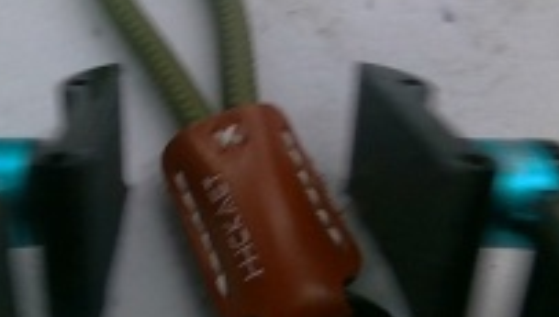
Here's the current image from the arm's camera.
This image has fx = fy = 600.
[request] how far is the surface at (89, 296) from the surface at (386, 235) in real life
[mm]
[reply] 43mm.
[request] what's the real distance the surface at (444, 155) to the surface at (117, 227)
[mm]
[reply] 50mm.
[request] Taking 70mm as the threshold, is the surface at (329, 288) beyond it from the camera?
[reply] Yep.
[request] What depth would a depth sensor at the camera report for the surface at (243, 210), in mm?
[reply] 85mm.
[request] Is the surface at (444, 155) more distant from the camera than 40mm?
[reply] Yep.
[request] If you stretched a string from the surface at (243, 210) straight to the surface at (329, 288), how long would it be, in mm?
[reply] 16mm.
